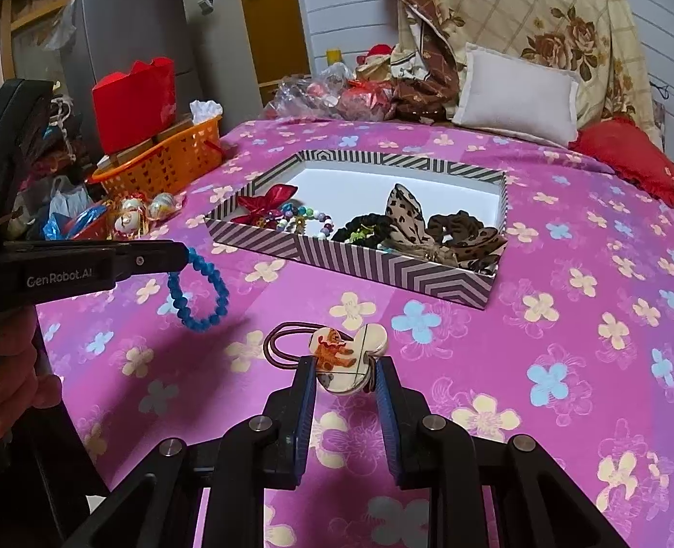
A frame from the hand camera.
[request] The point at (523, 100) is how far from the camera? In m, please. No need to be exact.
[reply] 0.67 meters
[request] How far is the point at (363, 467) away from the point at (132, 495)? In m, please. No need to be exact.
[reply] 0.14 meters
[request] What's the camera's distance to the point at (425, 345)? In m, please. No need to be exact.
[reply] 0.21 meters
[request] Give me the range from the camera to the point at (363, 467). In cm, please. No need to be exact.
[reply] 15 centimeters
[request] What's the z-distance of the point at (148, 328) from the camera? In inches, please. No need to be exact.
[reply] 10 inches
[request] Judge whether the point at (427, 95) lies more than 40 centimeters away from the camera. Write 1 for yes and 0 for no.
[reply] 1
